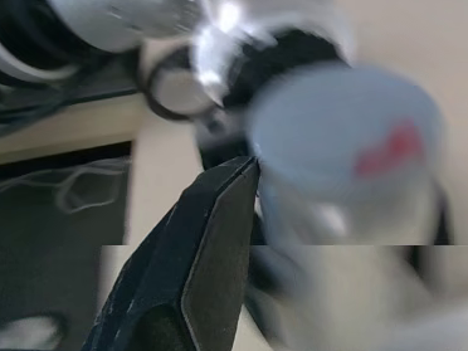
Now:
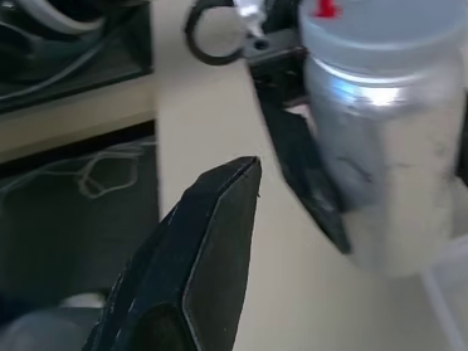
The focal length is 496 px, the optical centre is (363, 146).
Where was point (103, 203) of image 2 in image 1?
[79, 219]
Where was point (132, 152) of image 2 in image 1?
[115, 170]
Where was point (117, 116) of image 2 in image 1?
[104, 132]
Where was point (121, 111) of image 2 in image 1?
[109, 127]
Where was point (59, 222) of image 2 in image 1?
[31, 235]
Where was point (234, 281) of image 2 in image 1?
on the gripper
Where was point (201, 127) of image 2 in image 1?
[172, 168]
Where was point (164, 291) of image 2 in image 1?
on the gripper
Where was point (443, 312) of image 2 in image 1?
out of view
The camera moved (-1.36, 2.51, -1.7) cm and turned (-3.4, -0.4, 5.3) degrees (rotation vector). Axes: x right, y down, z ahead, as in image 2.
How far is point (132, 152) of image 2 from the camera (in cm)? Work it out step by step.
In image 1: (115, 170)
Lens distortion: small
Corrected for the turn = (115, 170) rotated by (3.4, 0.4, -5.3) degrees = (122, 163)
Shift in y = 163 - 152 = 11 px
Pixels from centre = 163 - 146 = 17 px
Depth = (focal length × move down - pixels from centre × move ahead) / shift = (496 × 2.51 - 17 × (-1.7)) / 11 = (1244.96 - (-28.9)) / 11 = 1273.86 / 11 = 115.8 cm
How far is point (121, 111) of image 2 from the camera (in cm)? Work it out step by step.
In image 1: (109, 127)
Lens distortion: small
Corrected for the turn = (109, 127) rotated by (3.4, 0.4, -5.3) degrees = (111, 121)
Shift in x = 111 - 121 = -10 px
Pixels from centre = 111 - 363 = -252 px
Depth = (focal length × move right - pixels from centre × move ahead) / shift = (496 × (-1.36) - (-252) × (-1.7)) / (-10) = (-674.56 - 428.4) / (-10) = -1102.96 / (-10) = 110.3 cm
